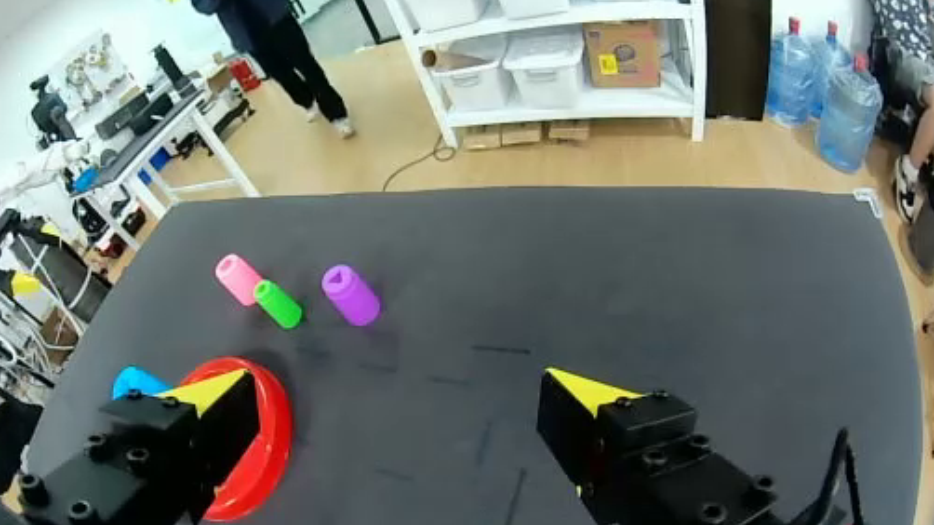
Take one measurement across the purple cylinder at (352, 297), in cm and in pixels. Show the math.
Actual span ≈ 6.0 cm
Opposite edges: (330, 271), (372, 320)
Span in the image = √((372 - 330)² + (320 - 271)²) = 65 px
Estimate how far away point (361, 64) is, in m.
3.08
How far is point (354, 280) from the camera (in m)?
0.33
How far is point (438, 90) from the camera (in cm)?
157.3
